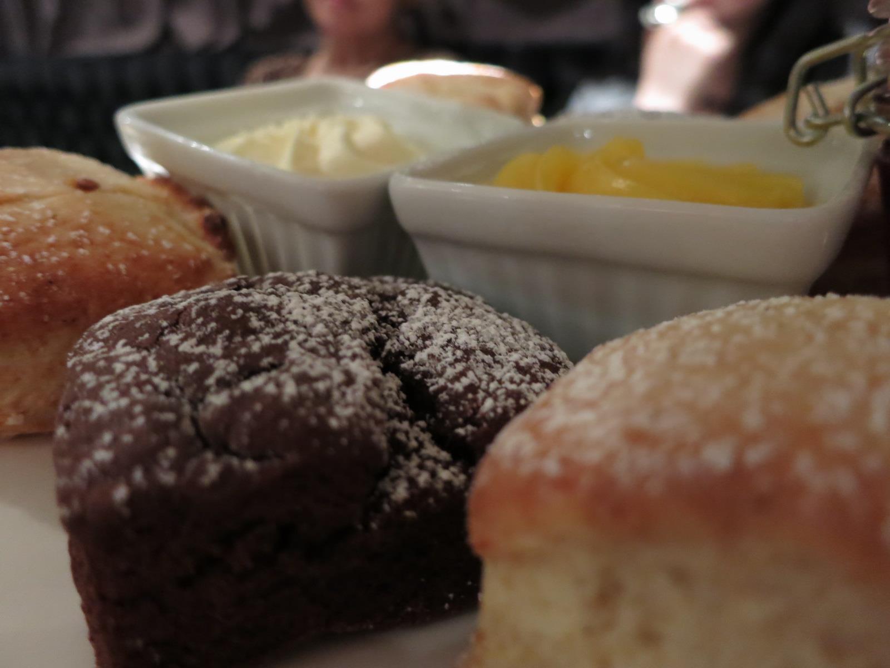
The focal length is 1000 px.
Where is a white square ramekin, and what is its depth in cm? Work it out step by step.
Pixel: (628, 239)
Edge pixels: (415, 242), (856, 207)
Size in pixels = sqrt((856 - 415)^2 + (242 - 207)^2) = 442 px
Physical size ≈ 7.1 cm
Depth = focal length * physical size / size in pixels = 1000 * 7.1 / 442 = 16.1 cm
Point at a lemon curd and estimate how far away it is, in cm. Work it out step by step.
Pixel: (651, 177)
Edge pixels: (504, 167), (803, 191)
Size in pixels = sqrt((803 - 504)^2 + (191 - 167)^2) = 300 px
Physical size ≈ 4.8 cm
Depth = focal length * physical size / size in pixels = 1000 * 4.8 / 300 = 16.0 cm
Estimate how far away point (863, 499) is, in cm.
10.0
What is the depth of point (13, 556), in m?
0.139
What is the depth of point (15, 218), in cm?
16.0
